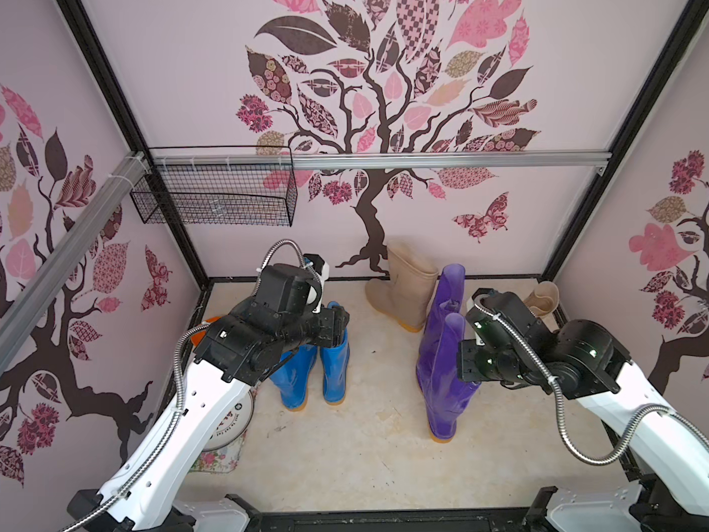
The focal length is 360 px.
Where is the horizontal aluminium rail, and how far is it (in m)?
(194, 162), 0.919 m
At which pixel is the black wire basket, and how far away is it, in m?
(211, 197), 1.236 m
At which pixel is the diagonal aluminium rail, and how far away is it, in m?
(96, 218), 0.725 m
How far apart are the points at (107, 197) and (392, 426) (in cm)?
82.0
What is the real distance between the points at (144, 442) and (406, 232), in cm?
93.6
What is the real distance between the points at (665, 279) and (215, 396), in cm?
94.2
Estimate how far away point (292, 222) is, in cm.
90.6
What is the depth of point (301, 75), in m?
0.80
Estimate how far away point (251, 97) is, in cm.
83.9
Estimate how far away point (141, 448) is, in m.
0.40
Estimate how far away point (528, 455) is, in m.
0.86
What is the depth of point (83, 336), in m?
0.74
